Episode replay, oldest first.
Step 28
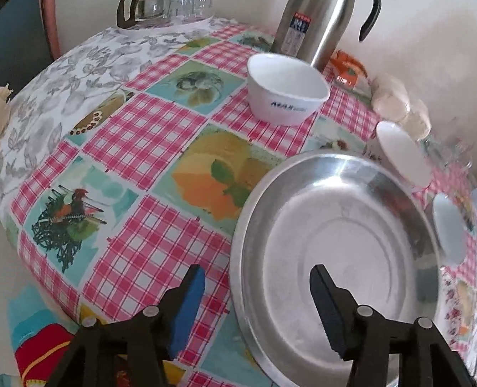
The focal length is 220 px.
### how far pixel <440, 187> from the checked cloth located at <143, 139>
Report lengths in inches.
21

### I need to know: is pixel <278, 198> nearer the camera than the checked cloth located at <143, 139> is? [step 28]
Yep.

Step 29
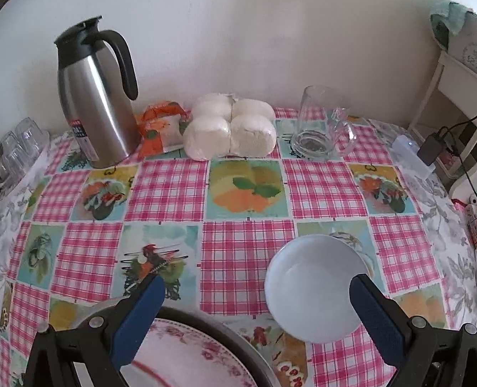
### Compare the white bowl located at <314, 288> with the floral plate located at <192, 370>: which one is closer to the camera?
floral plate

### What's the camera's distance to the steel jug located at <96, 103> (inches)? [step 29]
11

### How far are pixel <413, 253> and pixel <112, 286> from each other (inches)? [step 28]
12

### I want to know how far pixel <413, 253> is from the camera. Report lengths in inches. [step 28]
7

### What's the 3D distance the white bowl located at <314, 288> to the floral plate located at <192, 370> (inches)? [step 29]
6

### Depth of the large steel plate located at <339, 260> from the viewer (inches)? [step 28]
7

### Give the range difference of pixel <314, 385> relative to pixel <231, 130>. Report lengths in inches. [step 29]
-6

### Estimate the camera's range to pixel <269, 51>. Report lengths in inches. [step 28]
16

